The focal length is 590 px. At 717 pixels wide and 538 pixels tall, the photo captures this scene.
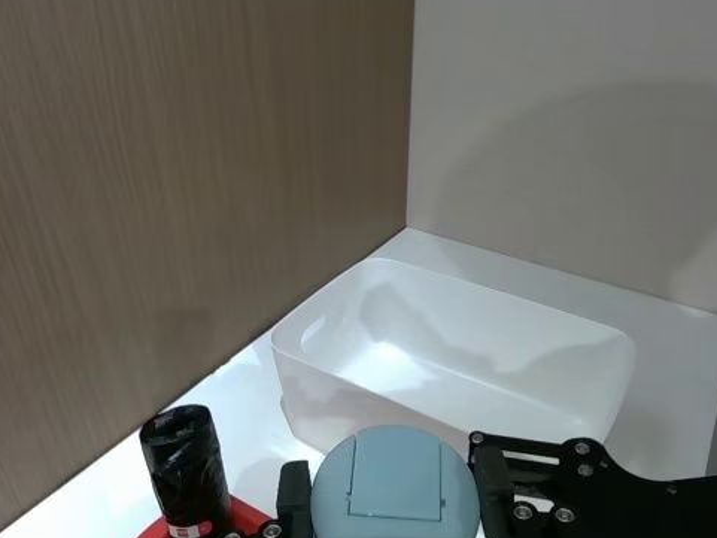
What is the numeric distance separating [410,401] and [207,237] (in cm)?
27.4

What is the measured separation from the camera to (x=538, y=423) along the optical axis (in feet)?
1.949

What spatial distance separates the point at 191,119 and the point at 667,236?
59.3 cm

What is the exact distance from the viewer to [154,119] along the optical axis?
1.694 feet

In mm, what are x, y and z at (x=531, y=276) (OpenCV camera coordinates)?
(250, 11, 845)

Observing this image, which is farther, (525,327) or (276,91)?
(276,91)

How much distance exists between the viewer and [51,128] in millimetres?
443

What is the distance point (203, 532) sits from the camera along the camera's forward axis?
389 millimetres

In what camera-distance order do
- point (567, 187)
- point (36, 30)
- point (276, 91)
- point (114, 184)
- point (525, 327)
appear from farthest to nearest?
point (567, 187) > point (276, 91) > point (525, 327) > point (114, 184) > point (36, 30)

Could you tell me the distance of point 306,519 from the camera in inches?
6.53

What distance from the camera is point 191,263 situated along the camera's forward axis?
600mm

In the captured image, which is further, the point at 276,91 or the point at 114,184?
the point at 276,91

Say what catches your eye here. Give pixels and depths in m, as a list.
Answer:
- white box [322, 382]: 0.506 m

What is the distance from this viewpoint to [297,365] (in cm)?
51.4

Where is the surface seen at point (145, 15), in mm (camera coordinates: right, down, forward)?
(-173, -205, 482)

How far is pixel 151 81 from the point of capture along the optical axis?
0.503 m

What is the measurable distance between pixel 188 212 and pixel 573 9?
50.9cm

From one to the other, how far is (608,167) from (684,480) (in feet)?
2.012
